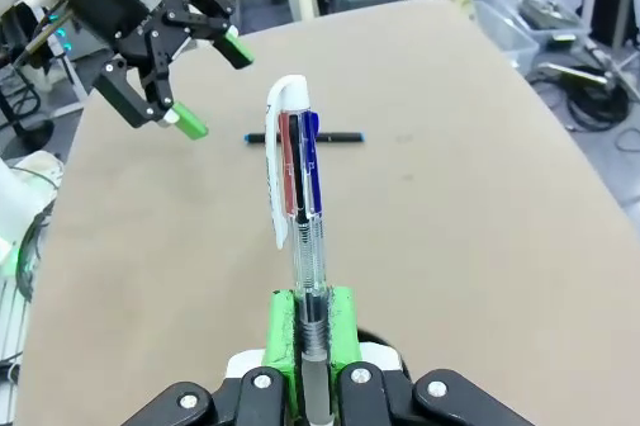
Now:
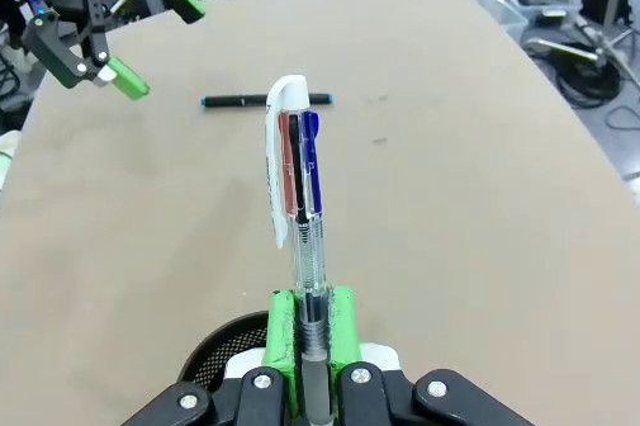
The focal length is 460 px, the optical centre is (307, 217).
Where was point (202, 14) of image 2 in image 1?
[250, 61]
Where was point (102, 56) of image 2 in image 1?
[167, 101]
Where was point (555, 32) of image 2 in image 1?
[565, 56]
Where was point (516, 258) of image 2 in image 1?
[525, 278]
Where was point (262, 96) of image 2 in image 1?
hidden
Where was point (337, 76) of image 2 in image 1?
[365, 113]
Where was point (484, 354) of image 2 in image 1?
[498, 360]
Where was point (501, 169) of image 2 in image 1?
[512, 201]
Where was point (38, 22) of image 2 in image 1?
[109, 67]
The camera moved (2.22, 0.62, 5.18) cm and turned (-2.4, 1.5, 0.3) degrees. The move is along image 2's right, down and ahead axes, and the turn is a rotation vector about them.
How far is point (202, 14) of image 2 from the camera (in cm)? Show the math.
In image 1: (250, 61)
Lens distortion: too large to triangulate
Depth by eye ≈ 34.9 cm
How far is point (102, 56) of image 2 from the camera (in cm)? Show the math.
In image 1: (167, 101)
Lens distortion: too large to triangulate
Depth by eye ≈ 28.3 cm
